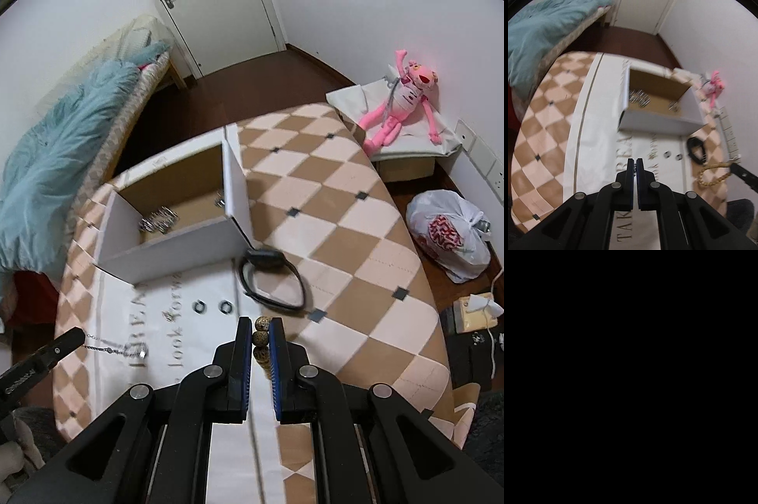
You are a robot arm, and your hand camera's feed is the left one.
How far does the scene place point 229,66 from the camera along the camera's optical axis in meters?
1.835

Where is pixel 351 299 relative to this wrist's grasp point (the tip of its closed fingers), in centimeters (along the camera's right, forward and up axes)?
(8.9, 8.1, -0.1)

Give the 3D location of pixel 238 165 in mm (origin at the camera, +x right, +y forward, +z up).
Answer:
(-18, 286, 108)

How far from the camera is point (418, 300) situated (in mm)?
184

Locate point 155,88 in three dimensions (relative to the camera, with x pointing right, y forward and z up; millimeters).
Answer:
(-621, 1171, 1051)

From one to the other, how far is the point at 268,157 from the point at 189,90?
6.749ft

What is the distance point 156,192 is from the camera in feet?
1.036

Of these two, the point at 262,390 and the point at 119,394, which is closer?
the point at 262,390

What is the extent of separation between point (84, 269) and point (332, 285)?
0.403 m

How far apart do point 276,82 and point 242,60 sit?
851 millimetres

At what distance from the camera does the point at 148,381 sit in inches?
9.04

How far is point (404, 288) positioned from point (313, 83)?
1.576 metres

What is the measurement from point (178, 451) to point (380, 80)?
3.598ft

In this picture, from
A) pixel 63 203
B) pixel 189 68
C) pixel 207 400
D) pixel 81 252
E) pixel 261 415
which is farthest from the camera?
pixel 189 68

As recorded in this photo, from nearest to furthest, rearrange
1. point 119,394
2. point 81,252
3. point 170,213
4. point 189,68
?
point 119,394, point 170,213, point 81,252, point 189,68

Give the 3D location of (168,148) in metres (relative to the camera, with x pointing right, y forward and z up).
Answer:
(-0.517, 1.319, 0.644)

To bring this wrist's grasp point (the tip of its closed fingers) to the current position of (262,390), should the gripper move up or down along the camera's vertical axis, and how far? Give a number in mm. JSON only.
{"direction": "down", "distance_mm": 85}

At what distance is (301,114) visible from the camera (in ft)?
1.177

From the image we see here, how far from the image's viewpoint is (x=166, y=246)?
22.8 cm

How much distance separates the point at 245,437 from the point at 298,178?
301 mm

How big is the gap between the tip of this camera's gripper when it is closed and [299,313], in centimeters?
10.1

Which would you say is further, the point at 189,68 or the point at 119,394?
the point at 189,68

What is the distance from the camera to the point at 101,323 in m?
0.289

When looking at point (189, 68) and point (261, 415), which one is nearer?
point (261, 415)

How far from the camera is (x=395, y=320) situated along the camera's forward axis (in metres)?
0.185

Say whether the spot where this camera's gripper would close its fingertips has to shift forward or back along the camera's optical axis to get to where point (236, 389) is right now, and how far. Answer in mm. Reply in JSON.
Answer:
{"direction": "back", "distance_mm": 60}

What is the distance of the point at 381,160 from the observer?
0.597m
